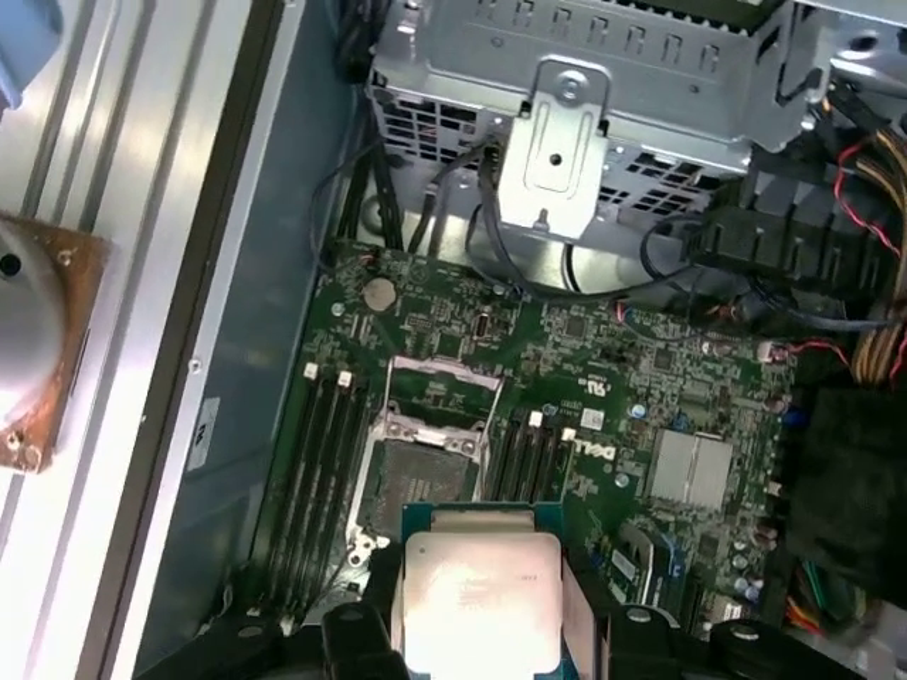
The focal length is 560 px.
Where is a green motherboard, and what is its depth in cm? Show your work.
Location: (638, 421)
Edge pixels: (283, 416), (758, 521)
Apparent size = √((758 - 283)² + (521 - 416)²) = 486 px
Real size ≈ 29.9 cm
Distance from the camera = focal length × real size / apparent size = 560 × 29.9 / 486 = 34.5 cm
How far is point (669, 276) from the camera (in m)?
0.333
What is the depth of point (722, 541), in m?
0.344
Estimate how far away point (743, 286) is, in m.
0.343
